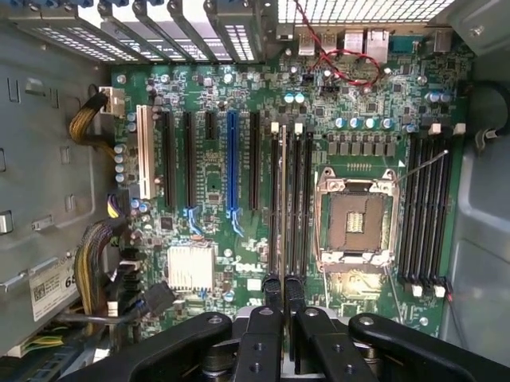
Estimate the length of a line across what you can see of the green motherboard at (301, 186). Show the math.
Actual size ≈ 27.3 cm
Opposite edges: (119, 186), (406, 186)
Apparent size = 406 − 119 = 287 px
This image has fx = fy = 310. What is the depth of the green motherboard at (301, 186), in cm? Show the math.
Depth = focal length × actual size / apparent size = 310 × 27.3 / 287 = 29.5 cm
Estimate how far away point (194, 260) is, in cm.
30.6
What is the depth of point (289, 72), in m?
0.279
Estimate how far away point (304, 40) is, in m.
0.257
